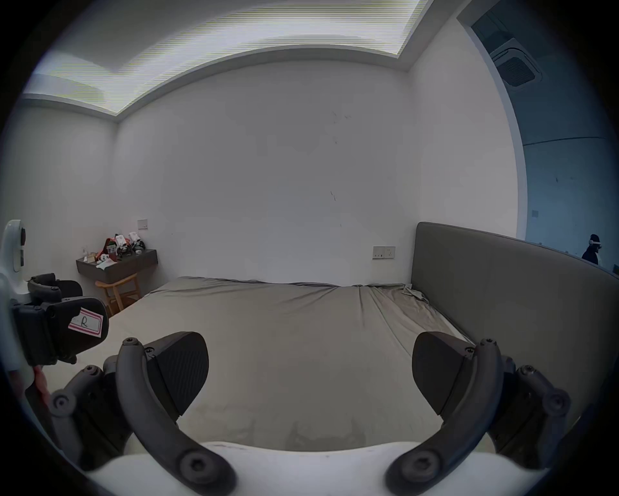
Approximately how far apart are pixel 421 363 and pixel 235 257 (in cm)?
140.8

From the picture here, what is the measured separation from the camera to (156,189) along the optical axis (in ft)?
4.019

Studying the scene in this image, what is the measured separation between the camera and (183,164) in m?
1.183

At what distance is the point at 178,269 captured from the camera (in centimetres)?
137.8

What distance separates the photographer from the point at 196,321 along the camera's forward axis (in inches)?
31.27

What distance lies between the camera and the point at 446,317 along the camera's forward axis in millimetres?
791

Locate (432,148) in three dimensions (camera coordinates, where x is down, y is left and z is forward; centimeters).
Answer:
(-70.4, -87.1, 98.0)

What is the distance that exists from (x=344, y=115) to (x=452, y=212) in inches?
39.20

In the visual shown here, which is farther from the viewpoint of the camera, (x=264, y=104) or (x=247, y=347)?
(x=264, y=104)

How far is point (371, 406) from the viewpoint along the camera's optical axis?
398 millimetres

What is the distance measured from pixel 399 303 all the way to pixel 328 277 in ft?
1.789

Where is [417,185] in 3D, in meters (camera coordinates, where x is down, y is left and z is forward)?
(-0.476, -0.810, 1.179)

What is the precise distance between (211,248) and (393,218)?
55.79 inches

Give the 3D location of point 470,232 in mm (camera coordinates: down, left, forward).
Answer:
(-76, -773, 654)

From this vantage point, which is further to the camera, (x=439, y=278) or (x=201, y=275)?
(x=201, y=275)

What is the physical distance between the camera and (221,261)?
134.6 cm

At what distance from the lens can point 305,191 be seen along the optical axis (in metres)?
1.220

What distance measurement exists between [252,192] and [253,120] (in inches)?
22.26

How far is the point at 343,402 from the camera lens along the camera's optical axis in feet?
1.394

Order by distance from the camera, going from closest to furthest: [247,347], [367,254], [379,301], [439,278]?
[247,347] < [439,278] < [379,301] < [367,254]

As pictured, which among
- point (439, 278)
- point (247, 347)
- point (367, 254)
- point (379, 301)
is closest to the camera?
point (247, 347)

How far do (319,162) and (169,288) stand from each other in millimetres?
1451
